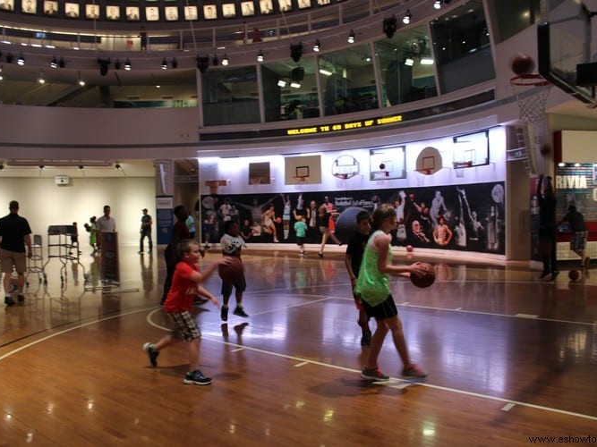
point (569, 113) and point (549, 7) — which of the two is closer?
point (549, 7)

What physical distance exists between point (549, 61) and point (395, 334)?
4652 mm

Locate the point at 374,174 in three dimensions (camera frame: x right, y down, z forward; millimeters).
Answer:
(3025, -1940, 20878)

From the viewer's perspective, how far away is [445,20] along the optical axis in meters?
17.3

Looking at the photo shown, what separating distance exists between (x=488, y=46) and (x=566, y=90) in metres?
8.56

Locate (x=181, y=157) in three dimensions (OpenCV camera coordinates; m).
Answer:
(-5.46, -3.07, 24.41)

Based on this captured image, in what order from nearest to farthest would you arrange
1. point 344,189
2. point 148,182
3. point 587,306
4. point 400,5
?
point 587,306
point 400,5
point 344,189
point 148,182

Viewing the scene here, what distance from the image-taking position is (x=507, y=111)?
14.9 m

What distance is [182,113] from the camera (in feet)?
80.1

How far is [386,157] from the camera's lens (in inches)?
808

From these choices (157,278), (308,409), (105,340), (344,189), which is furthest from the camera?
(344,189)

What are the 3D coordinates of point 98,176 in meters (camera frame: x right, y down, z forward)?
(-10.96, -2.57, 28.61)

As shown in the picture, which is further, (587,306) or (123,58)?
(123,58)

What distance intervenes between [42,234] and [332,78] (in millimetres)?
17763

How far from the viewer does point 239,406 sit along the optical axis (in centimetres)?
452

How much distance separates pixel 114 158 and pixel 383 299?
22.0 meters

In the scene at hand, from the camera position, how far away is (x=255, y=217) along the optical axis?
24.1 m

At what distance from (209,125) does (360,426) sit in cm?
2154

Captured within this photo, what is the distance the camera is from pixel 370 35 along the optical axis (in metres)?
19.6

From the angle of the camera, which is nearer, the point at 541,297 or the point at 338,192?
the point at 541,297

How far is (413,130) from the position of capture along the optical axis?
18791 millimetres

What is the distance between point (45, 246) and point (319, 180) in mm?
15377

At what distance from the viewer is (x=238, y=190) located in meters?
24.3
